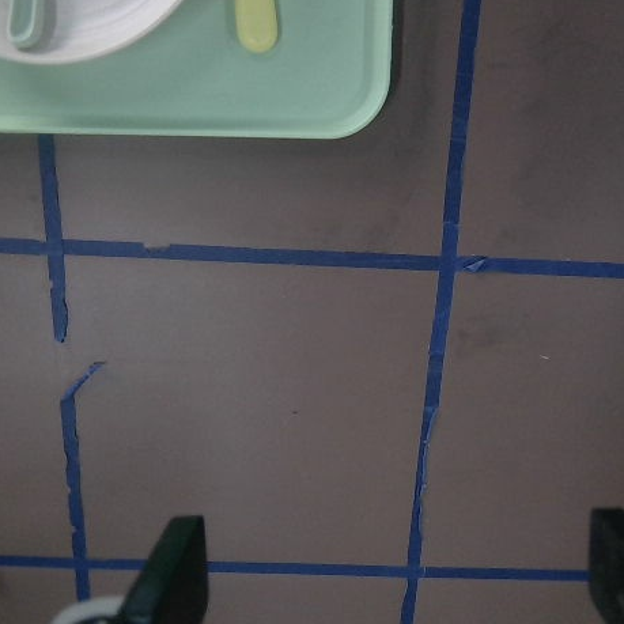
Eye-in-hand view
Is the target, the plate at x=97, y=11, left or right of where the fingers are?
Left
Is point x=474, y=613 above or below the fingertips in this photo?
Below
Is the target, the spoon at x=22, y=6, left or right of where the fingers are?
Left
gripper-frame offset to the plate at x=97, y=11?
Left: 149 mm, up: 194 mm, forward: 200 mm
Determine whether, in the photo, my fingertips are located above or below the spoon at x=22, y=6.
Below
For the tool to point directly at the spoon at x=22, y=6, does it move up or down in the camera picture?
Up
